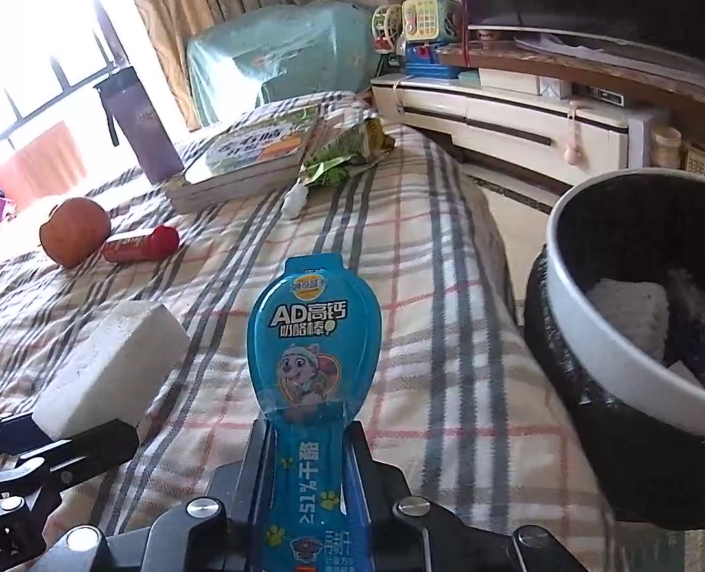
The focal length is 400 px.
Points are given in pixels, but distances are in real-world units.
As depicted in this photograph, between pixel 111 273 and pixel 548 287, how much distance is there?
1.230 feet

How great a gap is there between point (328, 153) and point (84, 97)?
389.8 centimetres

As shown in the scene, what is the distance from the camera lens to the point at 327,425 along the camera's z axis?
0.359ft

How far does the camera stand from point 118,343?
0.485 ft

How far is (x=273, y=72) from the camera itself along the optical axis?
61.45 inches

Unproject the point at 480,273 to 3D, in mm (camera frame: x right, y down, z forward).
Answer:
(66, -8, 201)

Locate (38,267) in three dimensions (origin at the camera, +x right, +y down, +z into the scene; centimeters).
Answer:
(-44.2, -4.0, 44.1)

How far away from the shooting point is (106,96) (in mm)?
455

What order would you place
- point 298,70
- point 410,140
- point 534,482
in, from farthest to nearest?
point 298,70 > point 410,140 > point 534,482

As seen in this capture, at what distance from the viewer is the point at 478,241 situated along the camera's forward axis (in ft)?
0.796

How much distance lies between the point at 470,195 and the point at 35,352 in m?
0.414

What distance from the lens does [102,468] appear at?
0.396ft

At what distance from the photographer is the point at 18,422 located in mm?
132

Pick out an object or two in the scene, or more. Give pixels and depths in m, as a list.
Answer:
- trash bin [587,325]: 0.147 m
- blue cheese-stick wrapper [314,357]: 0.117 m

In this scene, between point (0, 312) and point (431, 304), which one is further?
point (0, 312)

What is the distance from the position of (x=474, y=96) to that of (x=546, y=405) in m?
1.309

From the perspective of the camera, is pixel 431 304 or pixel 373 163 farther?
pixel 373 163

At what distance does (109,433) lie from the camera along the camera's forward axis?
0.129m
